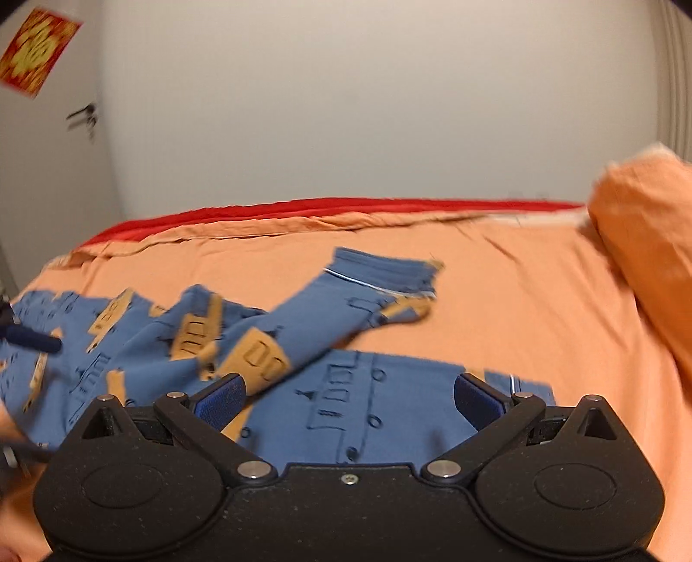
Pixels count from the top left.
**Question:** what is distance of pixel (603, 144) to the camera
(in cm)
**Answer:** 116

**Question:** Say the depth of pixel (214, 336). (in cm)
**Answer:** 24

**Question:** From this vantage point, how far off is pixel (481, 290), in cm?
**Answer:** 31

